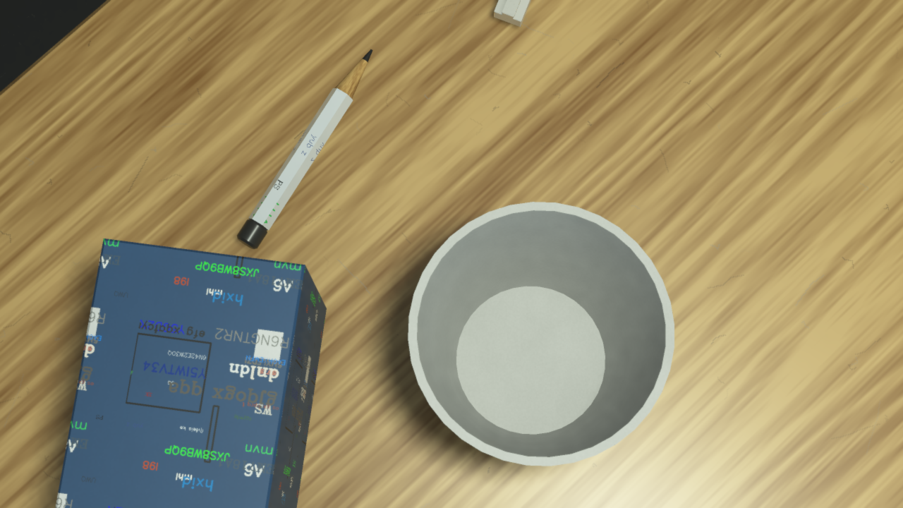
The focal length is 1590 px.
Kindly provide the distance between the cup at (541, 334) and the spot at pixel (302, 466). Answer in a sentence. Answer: I get 4 inches.
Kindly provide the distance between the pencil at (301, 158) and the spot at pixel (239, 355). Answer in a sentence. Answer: I get 5 inches.
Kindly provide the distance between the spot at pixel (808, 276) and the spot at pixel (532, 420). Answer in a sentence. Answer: I get 5 inches.
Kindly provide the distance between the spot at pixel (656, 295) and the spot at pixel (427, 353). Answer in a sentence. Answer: I get 3 inches.
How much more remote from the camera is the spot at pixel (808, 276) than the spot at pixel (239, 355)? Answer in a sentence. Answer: The spot at pixel (808, 276) sits 4 inches further back.
